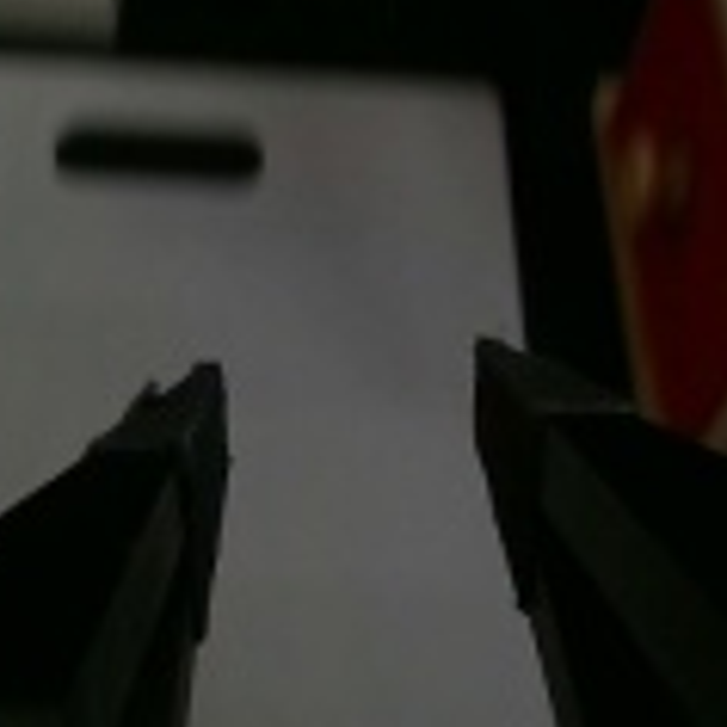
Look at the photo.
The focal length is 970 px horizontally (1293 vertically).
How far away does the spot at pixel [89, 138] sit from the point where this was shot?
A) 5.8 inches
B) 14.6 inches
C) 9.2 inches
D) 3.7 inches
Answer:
B
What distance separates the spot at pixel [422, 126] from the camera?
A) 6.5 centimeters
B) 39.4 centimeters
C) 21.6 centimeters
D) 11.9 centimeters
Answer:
B
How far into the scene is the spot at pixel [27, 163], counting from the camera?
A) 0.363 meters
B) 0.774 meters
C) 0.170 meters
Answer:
A
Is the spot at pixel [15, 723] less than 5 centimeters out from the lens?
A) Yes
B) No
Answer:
B
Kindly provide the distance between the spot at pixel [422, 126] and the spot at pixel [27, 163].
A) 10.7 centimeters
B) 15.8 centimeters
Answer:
B
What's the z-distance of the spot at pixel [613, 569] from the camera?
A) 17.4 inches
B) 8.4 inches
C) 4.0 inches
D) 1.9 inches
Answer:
C
